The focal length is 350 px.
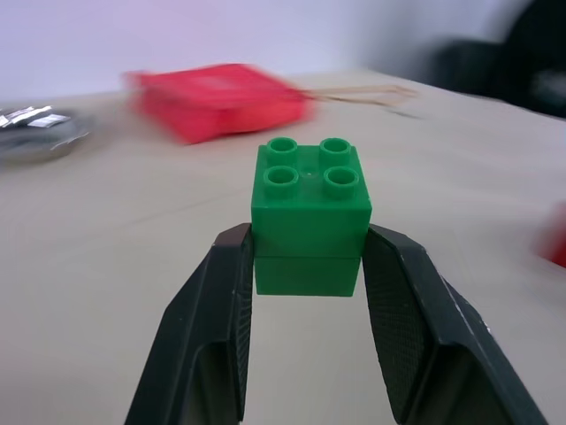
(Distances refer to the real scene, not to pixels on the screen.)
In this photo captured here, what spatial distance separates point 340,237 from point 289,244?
0.55 inches

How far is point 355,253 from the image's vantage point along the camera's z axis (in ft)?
0.323

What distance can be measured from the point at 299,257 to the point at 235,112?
0.359 m

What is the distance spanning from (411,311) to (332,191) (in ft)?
0.123

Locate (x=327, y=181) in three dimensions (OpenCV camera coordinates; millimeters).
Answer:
(12, -9, 92)

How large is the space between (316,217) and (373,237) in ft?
0.051

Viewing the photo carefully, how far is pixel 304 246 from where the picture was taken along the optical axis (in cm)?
9.7

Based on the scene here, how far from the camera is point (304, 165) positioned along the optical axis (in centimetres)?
10.5

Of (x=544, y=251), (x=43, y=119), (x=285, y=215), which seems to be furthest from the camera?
(x=43, y=119)

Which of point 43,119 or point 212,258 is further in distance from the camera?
point 43,119

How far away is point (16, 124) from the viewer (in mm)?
393

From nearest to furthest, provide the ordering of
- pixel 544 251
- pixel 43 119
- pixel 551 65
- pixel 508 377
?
pixel 508 377 → pixel 544 251 → pixel 43 119 → pixel 551 65

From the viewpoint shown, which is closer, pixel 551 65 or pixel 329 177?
pixel 329 177

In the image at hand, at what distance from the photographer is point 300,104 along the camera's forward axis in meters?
0.477

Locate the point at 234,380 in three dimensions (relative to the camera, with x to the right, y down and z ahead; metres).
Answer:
(-0.009, 0.031, 0.064)

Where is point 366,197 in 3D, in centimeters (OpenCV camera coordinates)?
(2.2, -0.4, 9.2)

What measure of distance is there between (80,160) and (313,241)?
350 mm

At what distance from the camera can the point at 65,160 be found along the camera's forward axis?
1.180 ft

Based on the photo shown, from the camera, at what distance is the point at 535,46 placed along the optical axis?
0.870 meters

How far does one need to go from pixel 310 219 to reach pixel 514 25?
1120mm

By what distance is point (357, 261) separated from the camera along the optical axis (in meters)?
0.100

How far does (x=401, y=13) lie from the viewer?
846 mm

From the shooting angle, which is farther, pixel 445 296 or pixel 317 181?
pixel 317 181
